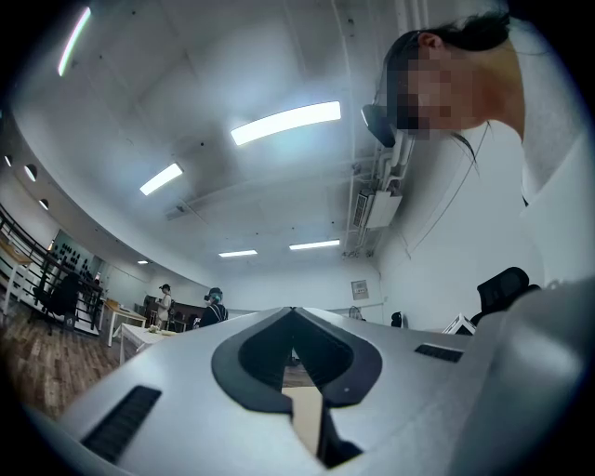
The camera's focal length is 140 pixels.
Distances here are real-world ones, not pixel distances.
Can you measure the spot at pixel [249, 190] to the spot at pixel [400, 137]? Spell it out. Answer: two hundred sixty-six centimetres
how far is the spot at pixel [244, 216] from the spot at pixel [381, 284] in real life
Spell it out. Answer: four hundred forty-one centimetres
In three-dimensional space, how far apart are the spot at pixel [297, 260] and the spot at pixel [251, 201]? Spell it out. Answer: two hundred sixty-six centimetres
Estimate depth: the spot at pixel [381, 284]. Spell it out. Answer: three hundred seventy-six centimetres
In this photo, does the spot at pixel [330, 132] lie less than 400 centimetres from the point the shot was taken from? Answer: yes
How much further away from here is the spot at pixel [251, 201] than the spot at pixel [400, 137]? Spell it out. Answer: one hundred eighty-three centimetres
